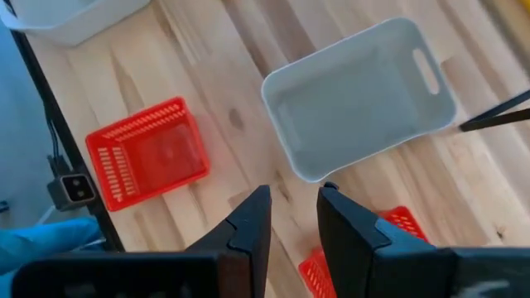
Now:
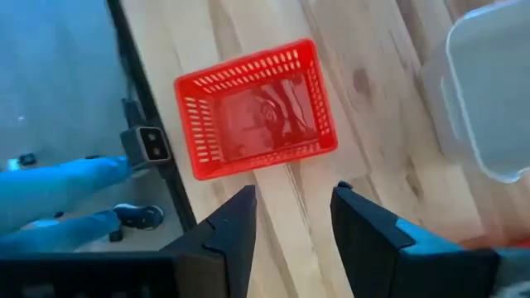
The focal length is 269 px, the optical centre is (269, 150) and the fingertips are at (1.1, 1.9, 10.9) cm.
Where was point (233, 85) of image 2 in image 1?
[137, 133]
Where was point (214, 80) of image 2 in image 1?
[118, 132]
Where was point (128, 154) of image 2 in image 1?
[54, 199]
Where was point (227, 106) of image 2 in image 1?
[136, 149]
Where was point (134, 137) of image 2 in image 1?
[59, 185]
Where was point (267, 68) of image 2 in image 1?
[157, 118]
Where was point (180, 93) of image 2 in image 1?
[91, 146]
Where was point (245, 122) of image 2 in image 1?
[151, 160]
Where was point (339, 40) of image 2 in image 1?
[215, 90]
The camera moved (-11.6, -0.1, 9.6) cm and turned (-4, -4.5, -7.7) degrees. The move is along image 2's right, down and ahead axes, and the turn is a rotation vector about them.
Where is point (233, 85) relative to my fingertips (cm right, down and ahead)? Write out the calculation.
Same point in image 1: (137, 133)
Lens distortion: small
With the camera's turn undone = (137, 133) rotated by (4, 4.5, 7.7) degrees = (166, 99)
Shift in x = 166 - 233 = -67 px
Pixels from centre = 166 - 269 = -103 px
Depth = (focal length × move right - pixels from centre × move ahead) / shift = (269 × (-11.6) - (-103) × 9.6) / (-67) = (-3120.4 - (-988.8)) / (-67) = -2131.6 / (-67) = 31.8 cm
Right of the camera = (x - centre x) × depth / focal length = (233 - 269) × 31.8 / 269 = -4.3 cm
Down from the camera = (y - centre y) × depth / focal length = (85 - 150) × 31.8 / 269 = -7.7 cm
From the fingertips = (right, down, depth) - fingertips = (-4.3, -7.7, 31.8) - (1.1, 1.9, 10.9) = (-5.4, -9.6, 20.9) cm
Would the fingertips close on that exact spot? no
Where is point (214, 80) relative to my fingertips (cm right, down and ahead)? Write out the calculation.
Same point in image 1: (118, 132)
Lens distortion: small
With the camera's turn undone = (118, 132) rotated by (4, 4.5, 7.7) degrees = (148, 96)
Shift in x = 148 - 214 = -66 px
Pixels from centre = 148 - 269 = -121 px
Depth = (focal length × move right - pixels from centre × move ahead) / shift = (269 × (-11.6) - (-121) × 9.6) / (-66) = (-3120.4 - (-1161.6)) / (-66) = -1958.8 / (-66) = 29.7 cm
Right of the camera = (x - centre x) × depth / focal length = (214 - 269) × 29.7 / 269 = -6.1 cm
Down from the camera = (y - centre y) × depth / focal length = (80 - 150) × 29.7 / 269 = -7.7 cm
From the fingertips = (right, down, depth) - fingertips = (-6.1, -7.7, 29.7) - (1.1, 1.9, 10.9) = (-7.2, -9.6, 18.8) cm
Would the fingertips close on that exact spot? no
